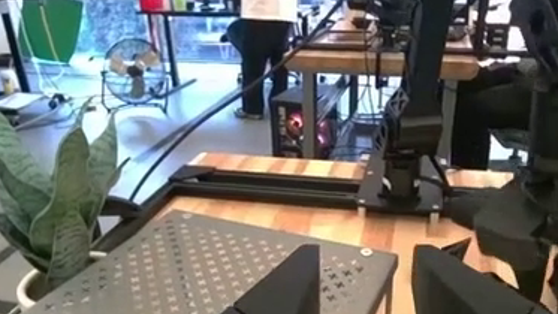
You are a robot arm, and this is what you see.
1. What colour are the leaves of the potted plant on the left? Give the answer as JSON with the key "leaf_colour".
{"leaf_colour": "green"}
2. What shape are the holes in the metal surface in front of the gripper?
The holes are shaped like small crosses.
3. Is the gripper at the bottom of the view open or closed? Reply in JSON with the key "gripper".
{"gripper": "open"}
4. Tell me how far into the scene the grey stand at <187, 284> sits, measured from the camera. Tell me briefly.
35.4 cm, roughly.
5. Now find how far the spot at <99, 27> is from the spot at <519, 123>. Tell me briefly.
Around 389.8 cm, point to point.
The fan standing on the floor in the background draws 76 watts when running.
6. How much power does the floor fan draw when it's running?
The floor fan draws 76 watts when it's running.
